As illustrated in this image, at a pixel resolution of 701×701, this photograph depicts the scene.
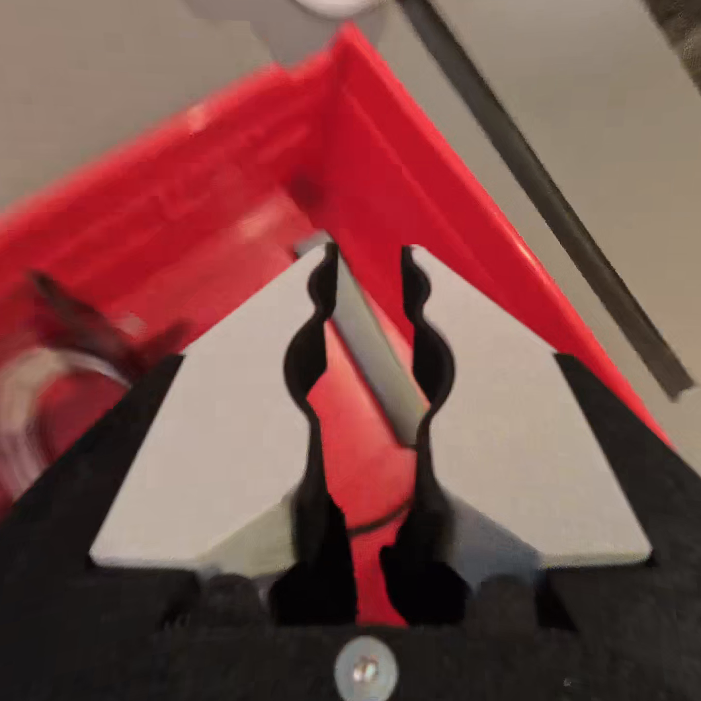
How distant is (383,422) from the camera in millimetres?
291

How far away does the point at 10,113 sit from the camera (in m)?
0.253

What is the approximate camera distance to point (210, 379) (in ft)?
0.300

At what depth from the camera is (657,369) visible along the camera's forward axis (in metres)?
0.341

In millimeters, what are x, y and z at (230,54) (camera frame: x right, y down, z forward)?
(-65, -163, 281)

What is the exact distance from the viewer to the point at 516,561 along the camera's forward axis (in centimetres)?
6.6

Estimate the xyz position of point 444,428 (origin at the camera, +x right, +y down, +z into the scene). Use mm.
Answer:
(14, 11, 81)

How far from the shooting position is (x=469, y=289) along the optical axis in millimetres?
111

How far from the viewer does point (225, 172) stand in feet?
0.726

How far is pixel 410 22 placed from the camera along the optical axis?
0.310 metres

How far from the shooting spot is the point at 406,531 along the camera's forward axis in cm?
28.4

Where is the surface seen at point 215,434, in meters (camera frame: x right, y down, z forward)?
(-0.020, 0.012, 0.082)
